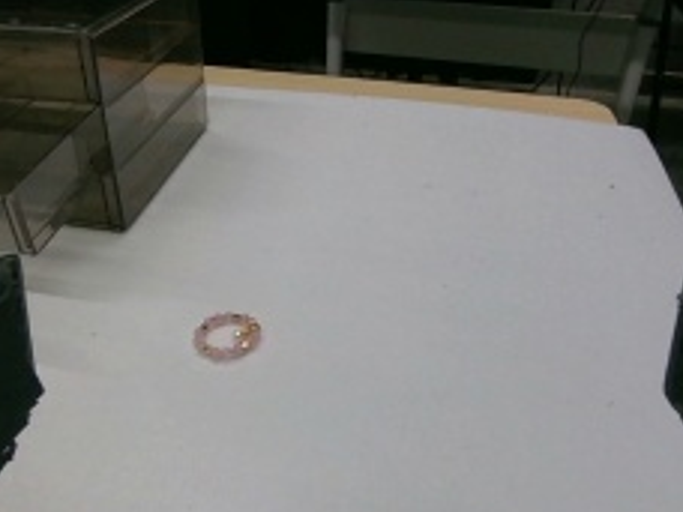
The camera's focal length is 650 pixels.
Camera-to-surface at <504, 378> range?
26.1 centimetres
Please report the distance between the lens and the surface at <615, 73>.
176.7 centimetres
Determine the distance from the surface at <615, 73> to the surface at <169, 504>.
183.1 centimetres
